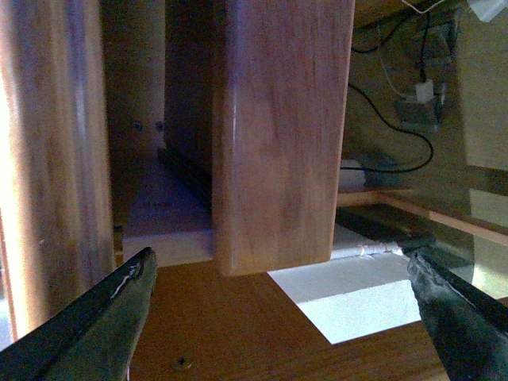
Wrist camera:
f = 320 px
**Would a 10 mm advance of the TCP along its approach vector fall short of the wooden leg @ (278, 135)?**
Yes.

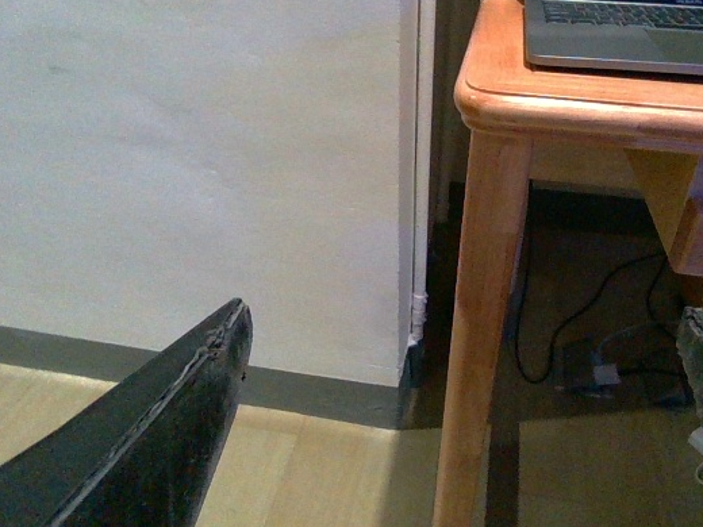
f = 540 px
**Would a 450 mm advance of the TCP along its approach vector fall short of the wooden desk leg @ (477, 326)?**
No.

